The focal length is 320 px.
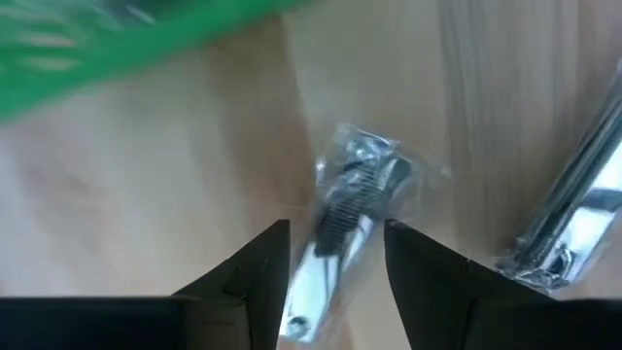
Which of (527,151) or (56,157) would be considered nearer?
(527,151)

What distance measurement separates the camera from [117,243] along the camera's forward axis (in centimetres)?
13.4

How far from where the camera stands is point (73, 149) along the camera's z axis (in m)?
0.123

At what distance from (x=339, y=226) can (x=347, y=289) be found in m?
0.027

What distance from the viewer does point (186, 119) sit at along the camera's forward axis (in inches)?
4.32

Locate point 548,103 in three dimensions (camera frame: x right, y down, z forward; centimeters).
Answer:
(6.6, -2.1, 8.7)

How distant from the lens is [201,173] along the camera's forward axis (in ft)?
0.380

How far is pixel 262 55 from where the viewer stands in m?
0.098

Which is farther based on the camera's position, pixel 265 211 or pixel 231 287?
pixel 265 211

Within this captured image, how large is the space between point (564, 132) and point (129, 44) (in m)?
0.138

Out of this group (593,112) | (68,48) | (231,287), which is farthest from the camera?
(68,48)

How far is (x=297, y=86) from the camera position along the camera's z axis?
0.099 metres

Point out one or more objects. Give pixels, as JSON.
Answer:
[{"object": "clear wrapper", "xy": [351, 194]}]

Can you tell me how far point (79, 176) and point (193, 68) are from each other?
7.0 cm

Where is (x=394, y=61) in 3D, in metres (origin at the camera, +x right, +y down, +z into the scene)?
(0.024, -0.034, 0.091)

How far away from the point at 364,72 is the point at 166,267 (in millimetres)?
112

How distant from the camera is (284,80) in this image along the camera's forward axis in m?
0.099

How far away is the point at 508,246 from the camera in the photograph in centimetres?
10.3
